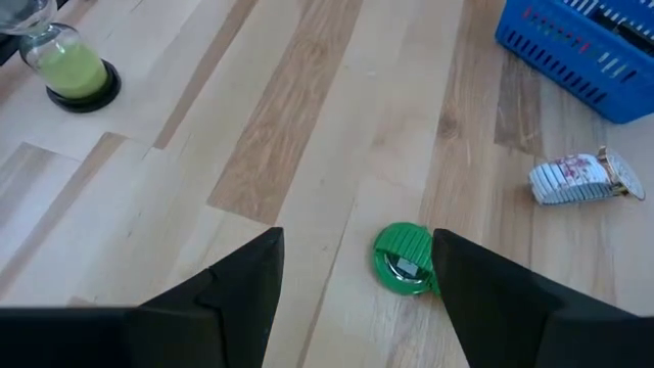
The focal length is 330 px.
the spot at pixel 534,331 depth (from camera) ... 6 centimeters.
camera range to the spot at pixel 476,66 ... 28 centimeters.
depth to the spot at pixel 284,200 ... 22 centimeters.
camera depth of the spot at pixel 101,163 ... 22 centimeters.
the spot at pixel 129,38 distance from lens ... 26 centimeters.
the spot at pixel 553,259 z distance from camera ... 21 centimeters.
